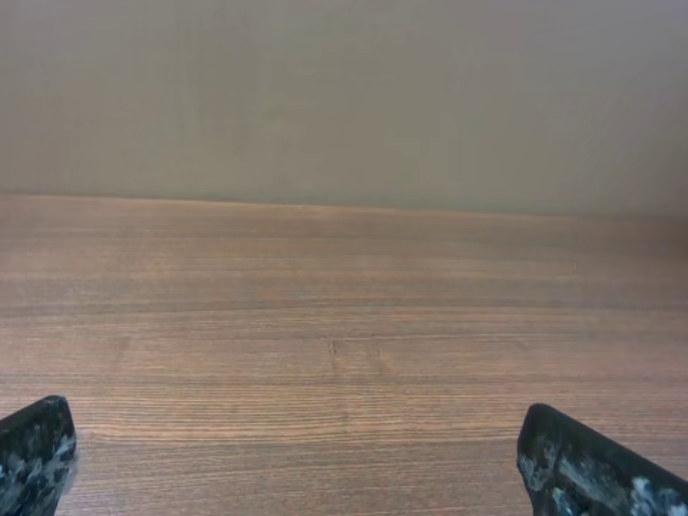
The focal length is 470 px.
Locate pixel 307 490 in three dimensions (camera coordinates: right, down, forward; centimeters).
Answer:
(-2.1, 13.5, 26.6)

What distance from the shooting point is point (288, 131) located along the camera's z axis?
59.1cm

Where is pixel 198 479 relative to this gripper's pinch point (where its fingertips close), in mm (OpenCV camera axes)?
(-75, 94, 166)

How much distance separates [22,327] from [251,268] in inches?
8.15

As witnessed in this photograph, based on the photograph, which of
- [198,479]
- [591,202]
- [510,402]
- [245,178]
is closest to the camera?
[198,479]

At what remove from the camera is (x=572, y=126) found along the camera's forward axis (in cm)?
66.2

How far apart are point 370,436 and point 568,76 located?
0.55 meters

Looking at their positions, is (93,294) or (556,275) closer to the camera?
(93,294)

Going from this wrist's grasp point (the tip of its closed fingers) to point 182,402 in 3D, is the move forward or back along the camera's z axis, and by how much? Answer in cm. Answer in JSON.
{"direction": "forward", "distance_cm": 21.3}

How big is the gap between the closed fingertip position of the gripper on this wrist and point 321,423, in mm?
229

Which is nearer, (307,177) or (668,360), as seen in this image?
(668,360)

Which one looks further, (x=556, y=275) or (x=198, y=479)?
(x=556, y=275)

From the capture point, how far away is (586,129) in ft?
2.19

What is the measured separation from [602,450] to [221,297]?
37.6 centimetres

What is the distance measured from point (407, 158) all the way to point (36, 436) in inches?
23.80

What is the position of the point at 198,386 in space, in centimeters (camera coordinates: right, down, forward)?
(-10.4, 9.1, 32.2)

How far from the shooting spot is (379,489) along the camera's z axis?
0.902ft

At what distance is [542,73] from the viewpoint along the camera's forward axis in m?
0.62

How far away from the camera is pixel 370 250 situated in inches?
21.12

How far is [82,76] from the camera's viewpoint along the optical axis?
0.51 metres

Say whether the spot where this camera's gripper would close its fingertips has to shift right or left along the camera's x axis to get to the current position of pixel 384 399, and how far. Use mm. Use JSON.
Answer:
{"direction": "right", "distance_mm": 38}

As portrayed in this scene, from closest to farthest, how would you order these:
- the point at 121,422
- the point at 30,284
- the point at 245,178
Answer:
the point at 121,422
the point at 30,284
the point at 245,178

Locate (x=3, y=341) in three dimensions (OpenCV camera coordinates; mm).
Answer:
(-259, 64, 329)

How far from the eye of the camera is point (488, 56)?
0.59m

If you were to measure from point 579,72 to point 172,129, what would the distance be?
527 millimetres

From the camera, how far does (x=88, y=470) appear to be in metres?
0.25

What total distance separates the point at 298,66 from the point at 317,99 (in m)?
0.04
